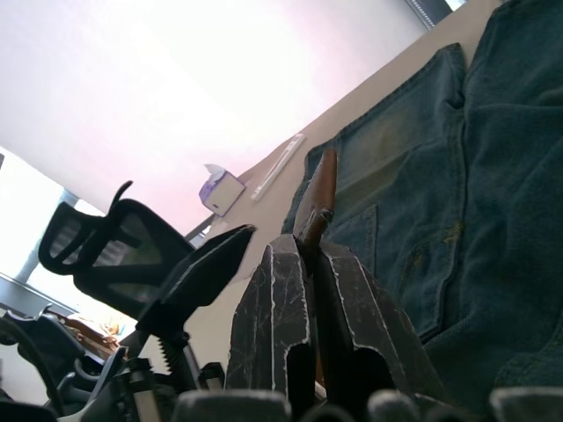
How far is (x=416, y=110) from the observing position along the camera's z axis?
0.384m

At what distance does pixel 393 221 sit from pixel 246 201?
489mm

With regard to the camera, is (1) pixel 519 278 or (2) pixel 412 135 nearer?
(1) pixel 519 278

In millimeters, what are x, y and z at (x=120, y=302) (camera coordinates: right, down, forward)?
(-532, 307, 1128)

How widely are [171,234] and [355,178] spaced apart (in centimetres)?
72.9

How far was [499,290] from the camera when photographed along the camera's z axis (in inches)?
7.35

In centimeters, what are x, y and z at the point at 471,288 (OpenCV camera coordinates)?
(11.0, 4.6, 19.9)

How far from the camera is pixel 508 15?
1.117 ft

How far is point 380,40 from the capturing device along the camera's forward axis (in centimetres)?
72.1

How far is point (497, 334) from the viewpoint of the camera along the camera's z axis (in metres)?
0.174

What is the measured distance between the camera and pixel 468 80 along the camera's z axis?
327 mm

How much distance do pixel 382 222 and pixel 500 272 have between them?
13.1 centimetres

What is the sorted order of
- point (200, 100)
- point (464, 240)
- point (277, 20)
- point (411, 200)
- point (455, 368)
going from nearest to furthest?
point (455, 368) < point (464, 240) < point (411, 200) < point (277, 20) < point (200, 100)

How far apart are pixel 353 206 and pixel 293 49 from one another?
0.573m

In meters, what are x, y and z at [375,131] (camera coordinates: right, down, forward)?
(0.121, -0.102, 0.449)

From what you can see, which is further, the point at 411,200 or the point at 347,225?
the point at 347,225

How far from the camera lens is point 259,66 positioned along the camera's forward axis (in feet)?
2.854

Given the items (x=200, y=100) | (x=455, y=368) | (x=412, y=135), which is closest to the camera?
(x=455, y=368)

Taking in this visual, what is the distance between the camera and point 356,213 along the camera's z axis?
0.363 meters

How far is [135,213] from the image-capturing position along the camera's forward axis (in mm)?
987

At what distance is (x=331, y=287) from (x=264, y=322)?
1.7 centimetres

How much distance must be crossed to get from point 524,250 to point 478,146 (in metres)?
0.101

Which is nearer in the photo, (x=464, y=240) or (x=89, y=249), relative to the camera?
(x=464, y=240)
